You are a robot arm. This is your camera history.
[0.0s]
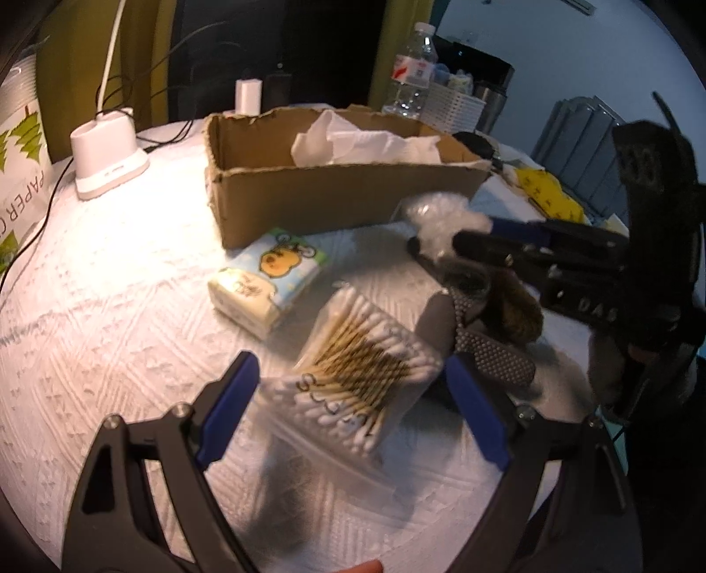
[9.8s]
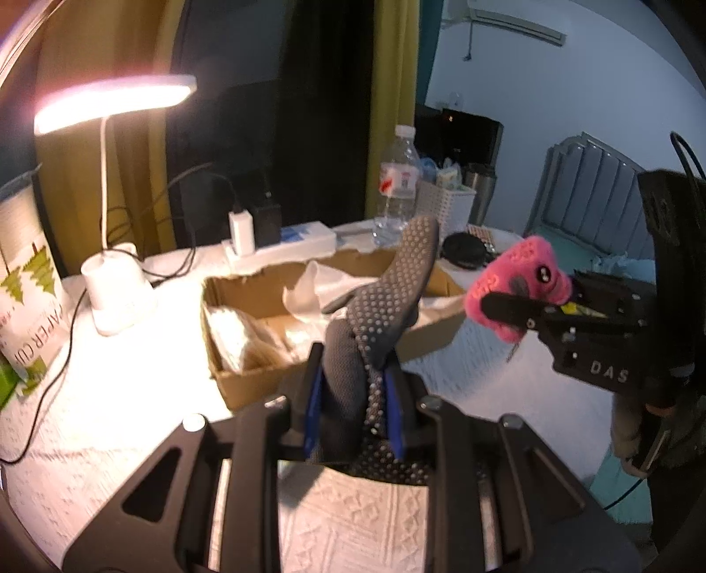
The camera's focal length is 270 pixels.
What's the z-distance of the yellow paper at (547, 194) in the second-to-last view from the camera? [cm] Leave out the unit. 34.8
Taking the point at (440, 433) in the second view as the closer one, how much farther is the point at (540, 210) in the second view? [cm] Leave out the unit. 159.4
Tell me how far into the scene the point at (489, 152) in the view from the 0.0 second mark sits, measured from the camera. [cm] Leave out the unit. 38.9
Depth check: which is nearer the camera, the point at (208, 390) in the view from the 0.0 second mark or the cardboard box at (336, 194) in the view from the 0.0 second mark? point at (208, 390) in the view from the 0.0 second mark
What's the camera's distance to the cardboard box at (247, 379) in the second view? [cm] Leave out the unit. 17.6
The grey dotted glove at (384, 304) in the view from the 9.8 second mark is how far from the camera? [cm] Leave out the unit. 11.0
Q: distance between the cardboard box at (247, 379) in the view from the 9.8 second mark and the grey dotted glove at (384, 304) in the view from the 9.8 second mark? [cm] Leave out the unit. 12.5
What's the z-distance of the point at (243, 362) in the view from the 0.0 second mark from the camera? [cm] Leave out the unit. 9.8
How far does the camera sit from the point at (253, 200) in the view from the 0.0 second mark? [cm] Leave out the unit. 15.8
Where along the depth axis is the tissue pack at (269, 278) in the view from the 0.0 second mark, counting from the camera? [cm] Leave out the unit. 14.5
